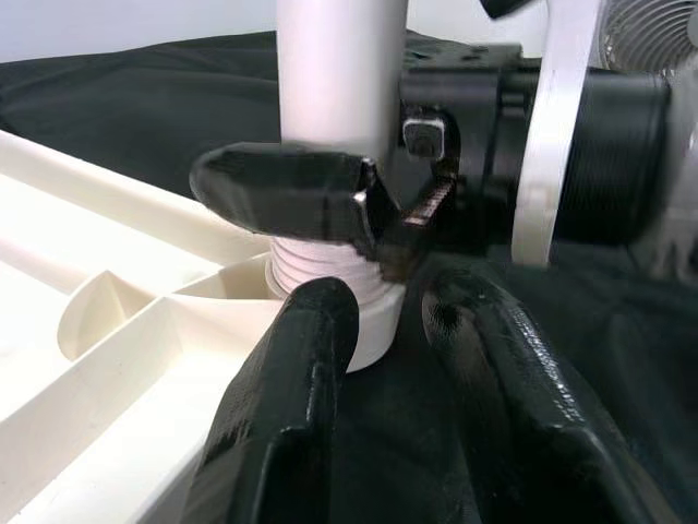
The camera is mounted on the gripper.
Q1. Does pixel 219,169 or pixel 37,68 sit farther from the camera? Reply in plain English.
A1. Pixel 37,68 sits farther back.

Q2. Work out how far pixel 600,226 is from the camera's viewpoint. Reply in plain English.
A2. Somewhere near 10.7 centimeters.

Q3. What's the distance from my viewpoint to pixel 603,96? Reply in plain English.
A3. Around 9.9 centimeters.

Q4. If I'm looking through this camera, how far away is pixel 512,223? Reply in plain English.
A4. Around 11.3 centimeters.

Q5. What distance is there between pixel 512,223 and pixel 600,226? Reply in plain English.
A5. About 2.0 centimeters apart.

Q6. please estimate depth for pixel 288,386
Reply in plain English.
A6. About 6.2 centimeters from the camera.

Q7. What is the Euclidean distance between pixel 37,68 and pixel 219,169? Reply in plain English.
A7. Looks like 46.2 centimeters.

